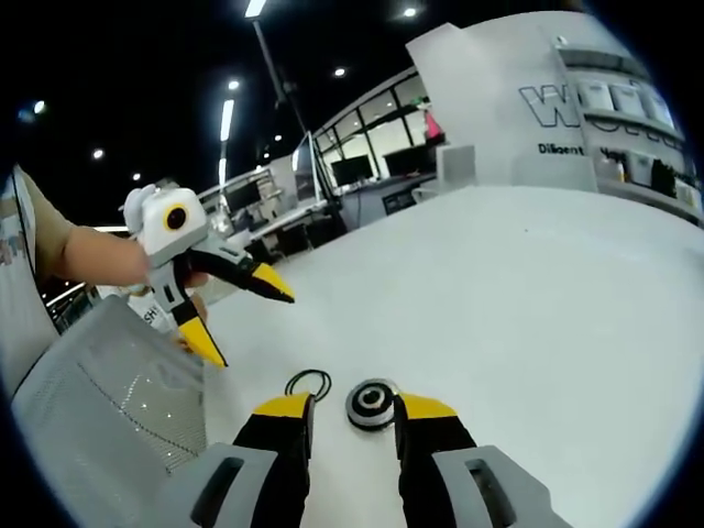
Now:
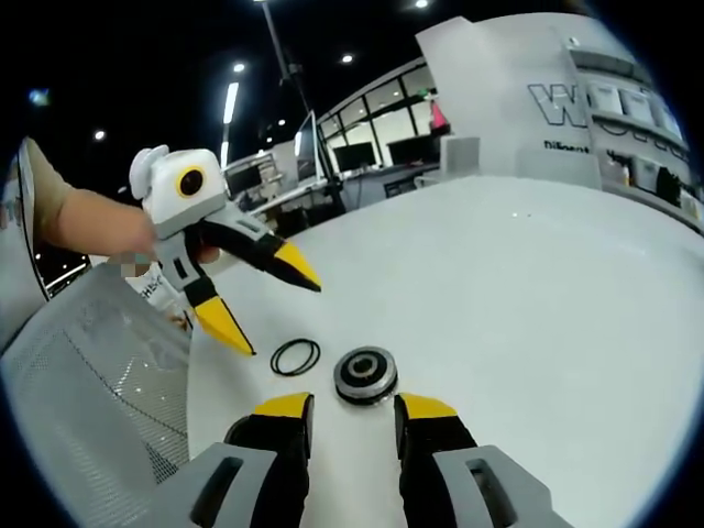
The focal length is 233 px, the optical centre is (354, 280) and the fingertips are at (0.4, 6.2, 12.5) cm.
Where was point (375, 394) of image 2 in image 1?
[383, 422]
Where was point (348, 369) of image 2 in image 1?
[358, 400]
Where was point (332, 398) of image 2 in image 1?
[345, 425]
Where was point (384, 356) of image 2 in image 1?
[390, 388]
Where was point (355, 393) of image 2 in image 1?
[366, 421]
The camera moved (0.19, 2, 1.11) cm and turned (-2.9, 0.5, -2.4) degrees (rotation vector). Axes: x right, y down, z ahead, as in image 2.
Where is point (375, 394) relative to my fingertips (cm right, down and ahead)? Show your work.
In image 1: (383, 422)
Lens distortion: too large to triangulate
Estimated depth ≈ 13.0 cm
Right of the camera ≈ 1.3 cm
Down from the camera ≈ 7.0 cm
From the fingertips = (right, down, depth) − fingertips = (1.3, 7.0, 13.0) − (0.4, 6.2, 12.5) = (0.9, 0.8, 0.5) cm
Between the fingers? yes
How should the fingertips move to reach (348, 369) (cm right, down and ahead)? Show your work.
In image 1: (358, 400)
Lens distortion: too large to triangulate
Estimated depth ≈ 14.5 cm
Right of the camera ≈ -0.4 cm
Down from the camera ≈ 5.8 cm
From the fingertips = (right, down, depth) − fingertips = (-0.4, 5.8, 14.5) − (0.4, 6.2, 12.5) = (-0.8, -0.4, 2.0) cm
Between the fingers? no
